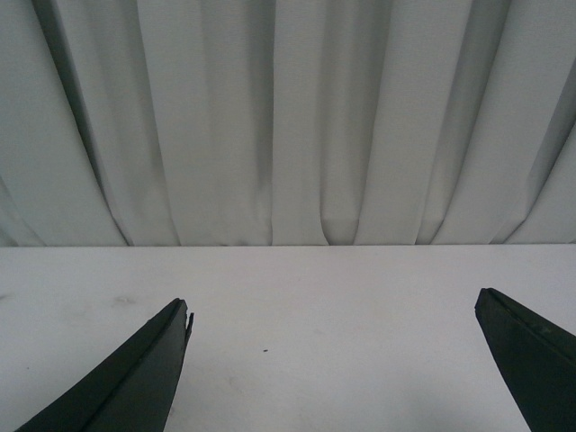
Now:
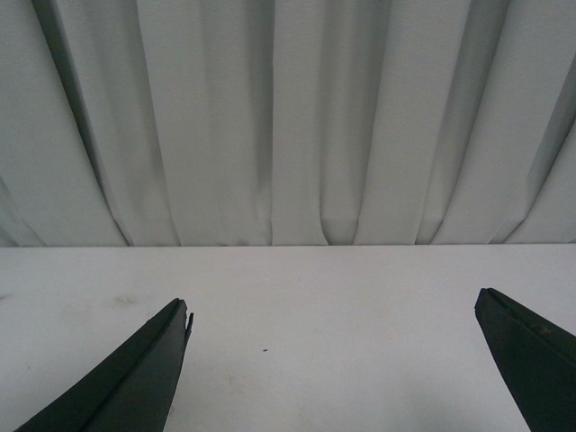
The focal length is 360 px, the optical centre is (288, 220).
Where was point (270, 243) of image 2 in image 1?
[270, 243]
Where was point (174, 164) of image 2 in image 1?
[174, 164]
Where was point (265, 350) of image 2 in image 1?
[265, 351]
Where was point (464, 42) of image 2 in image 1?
[466, 42]
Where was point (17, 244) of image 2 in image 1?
[17, 244]
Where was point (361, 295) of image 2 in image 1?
[361, 296]
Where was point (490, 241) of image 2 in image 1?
[490, 241]
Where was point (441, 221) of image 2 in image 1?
[441, 222]
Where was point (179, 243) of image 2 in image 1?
[179, 243]
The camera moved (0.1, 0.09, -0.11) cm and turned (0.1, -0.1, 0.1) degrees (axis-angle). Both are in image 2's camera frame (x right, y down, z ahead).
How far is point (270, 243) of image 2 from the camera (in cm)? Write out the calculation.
Match in image 1: (270, 243)
Lens distortion: small
With the camera's turn undone = (270, 243) rotated by (-0.1, 0.1, -0.1) degrees = (271, 244)
Parallax in x = 271 − 270 = 1 px, too small to triangulate
Depth by eye ≈ 57.4 cm
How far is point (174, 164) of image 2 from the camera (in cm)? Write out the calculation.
Match in image 1: (174, 164)
Lens distortion: small
With the camera's turn undone = (174, 164) rotated by (-0.1, 0.1, -0.1) degrees = (175, 165)
Parallax in x = 175 − 174 = 1 px, too small to triangulate
Depth by eye ≈ 46.6 cm
